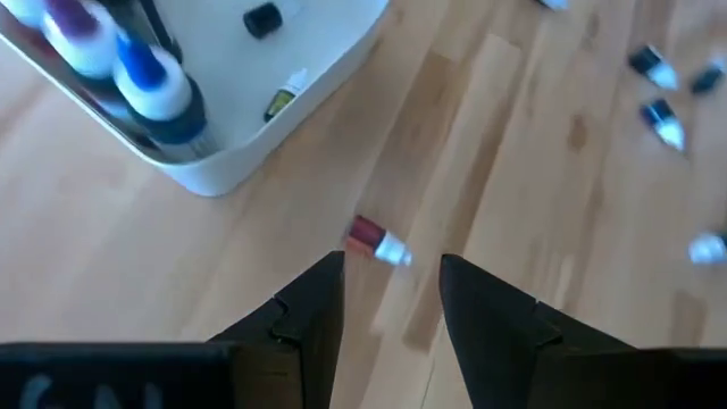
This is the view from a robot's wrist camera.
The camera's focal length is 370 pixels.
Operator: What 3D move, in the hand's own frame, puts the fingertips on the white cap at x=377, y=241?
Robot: 0.003 meters left, 0.051 meters down, 0.131 meters forward
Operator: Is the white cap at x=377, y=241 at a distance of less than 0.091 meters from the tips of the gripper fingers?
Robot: no
